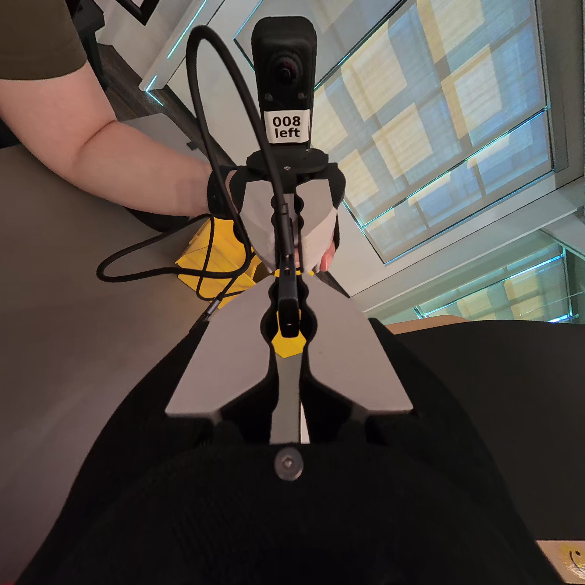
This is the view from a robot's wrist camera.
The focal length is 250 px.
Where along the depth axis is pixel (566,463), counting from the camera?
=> Around 0.293 m
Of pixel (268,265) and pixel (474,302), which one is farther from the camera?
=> Pixel (474,302)
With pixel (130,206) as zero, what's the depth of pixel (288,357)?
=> Around 0.210 m
